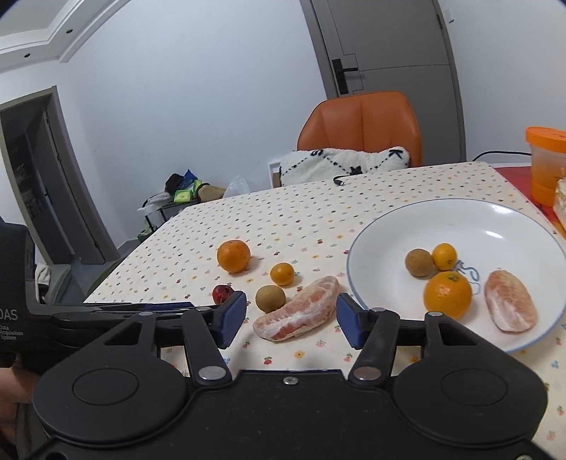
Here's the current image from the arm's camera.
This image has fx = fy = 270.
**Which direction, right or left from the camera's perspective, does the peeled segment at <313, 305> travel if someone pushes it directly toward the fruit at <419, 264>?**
Right.

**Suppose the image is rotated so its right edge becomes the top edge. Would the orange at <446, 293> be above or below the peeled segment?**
Above.

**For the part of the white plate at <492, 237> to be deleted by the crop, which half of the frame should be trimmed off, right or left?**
Right.

